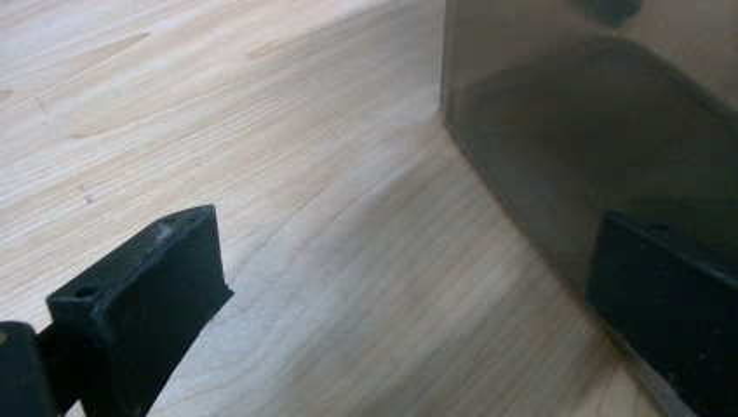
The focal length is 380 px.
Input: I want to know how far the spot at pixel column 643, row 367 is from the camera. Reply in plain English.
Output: From the lens, the spot at pixel column 643, row 367 is about 4.7 inches away.
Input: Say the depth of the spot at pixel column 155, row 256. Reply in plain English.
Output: From where the picture was taken, the spot at pixel column 155, row 256 is about 2.7 inches away.
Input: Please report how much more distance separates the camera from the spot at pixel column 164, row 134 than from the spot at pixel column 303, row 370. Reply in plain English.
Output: From the viewpoint, the spot at pixel column 164, row 134 is farther than the spot at pixel column 303, row 370 by approximately 1.9 inches.
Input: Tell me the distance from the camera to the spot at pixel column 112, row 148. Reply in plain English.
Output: The spot at pixel column 112, row 148 sits 6.7 inches from the camera.
